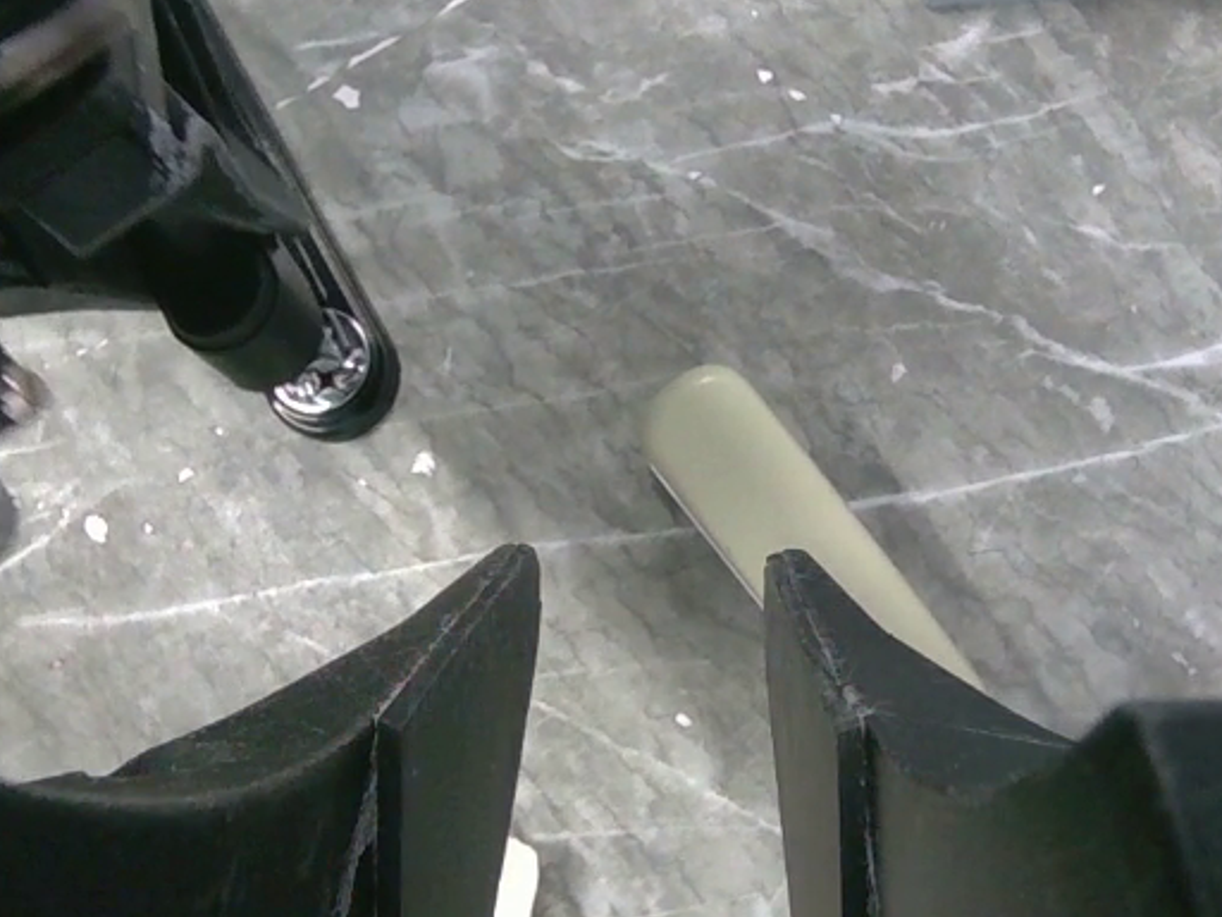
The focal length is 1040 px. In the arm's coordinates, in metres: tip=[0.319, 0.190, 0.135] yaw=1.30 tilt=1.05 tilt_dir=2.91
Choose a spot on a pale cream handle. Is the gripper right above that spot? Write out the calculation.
Pale cream handle: at (781, 509)
Where the gripper would land: (703, 600)
Offset right in the picture ≈ 0.020 m
Offset up in the picture ≈ 0.018 m
Picture right, in the arm's axes = (cos(yaw), sin(yaw)) = (cos(1.30), sin(1.30)) = (0.267, 0.964)
Picture up, in the arm's axes = (-sin(yaw), cos(yaw)) = (-0.964, 0.267)
Move = offset right × picture right + offset up × picture up = 0.020 × (0.267, 0.964) + 0.018 × (-0.964, 0.267) = (-0.012, 0.024) m
New position = tip + move = (0.319, 0.190) + (-0.012, 0.024) = (0.307, 0.214) m
Length of the move = √((-0.012)² + 0.024²) = 0.027 m
Lined up (within 0.02 m)? 0.027 ≥ 0.02, so no
